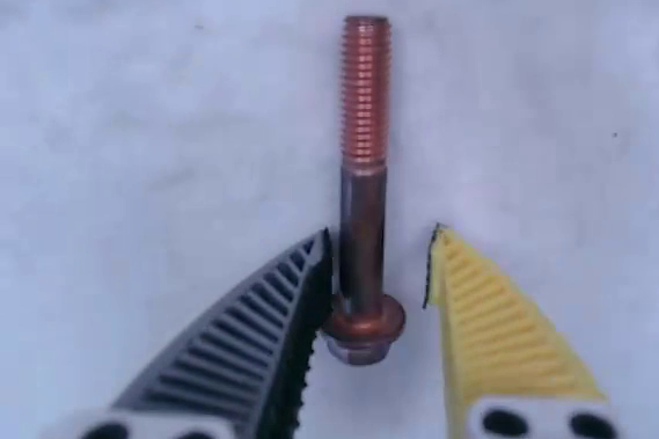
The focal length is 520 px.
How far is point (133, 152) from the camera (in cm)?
11.0
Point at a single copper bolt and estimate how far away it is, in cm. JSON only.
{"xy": [365, 153], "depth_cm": 11.0}
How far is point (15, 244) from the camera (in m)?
0.114
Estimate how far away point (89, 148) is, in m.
0.109
